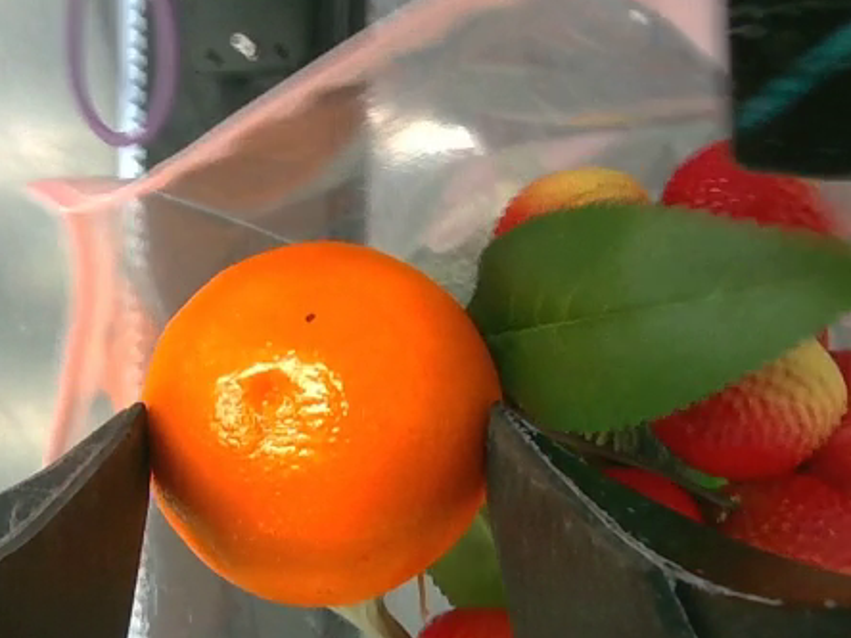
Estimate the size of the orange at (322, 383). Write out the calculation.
True span: about 6.9 cm
Edges: (289, 604), (344, 244)
Span in the image = sqrt((344 - 289)^2 + (604 - 244)^2) = 364 px
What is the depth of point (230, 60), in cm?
41.0
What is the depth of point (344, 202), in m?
0.40
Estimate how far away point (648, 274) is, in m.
0.12
